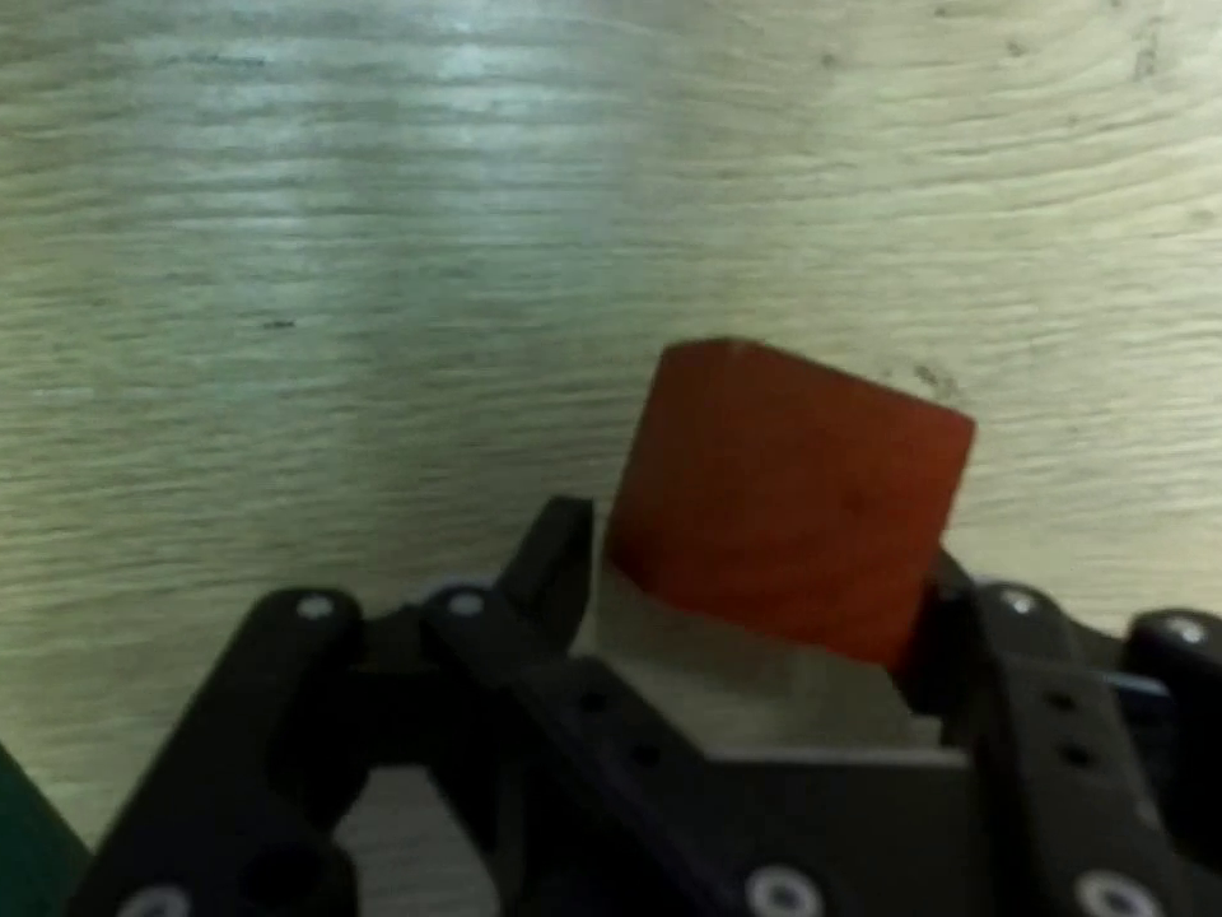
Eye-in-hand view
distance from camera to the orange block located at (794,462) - 139 mm
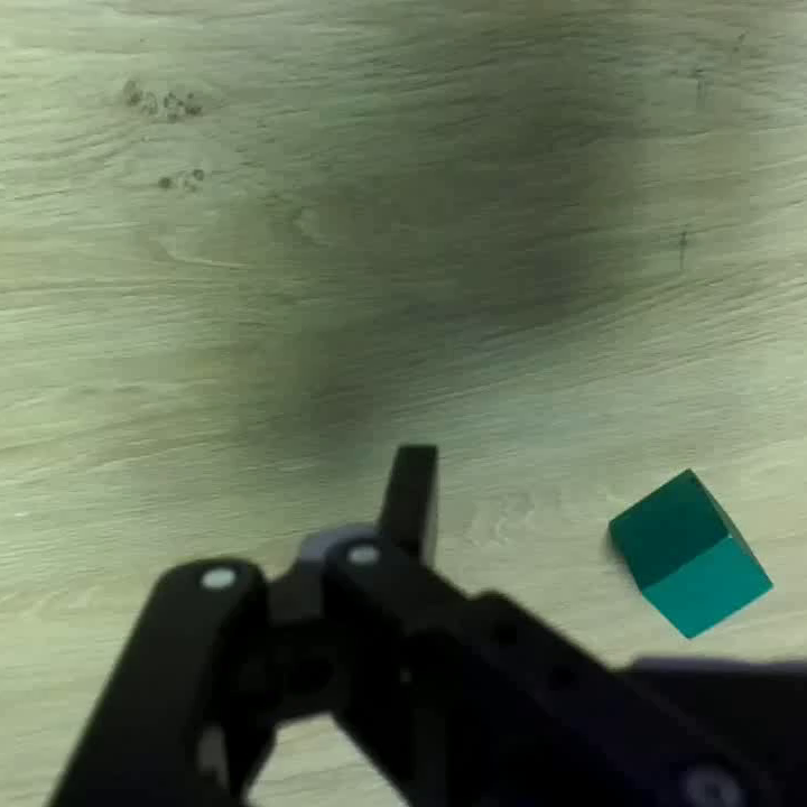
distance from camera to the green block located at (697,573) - 382 mm
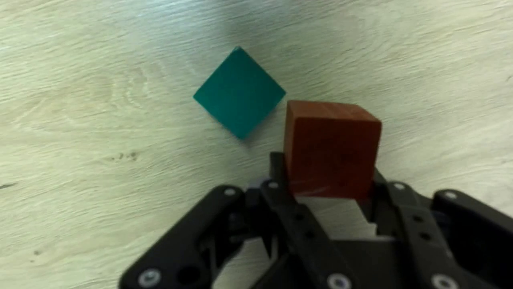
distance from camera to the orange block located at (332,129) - 134 mm
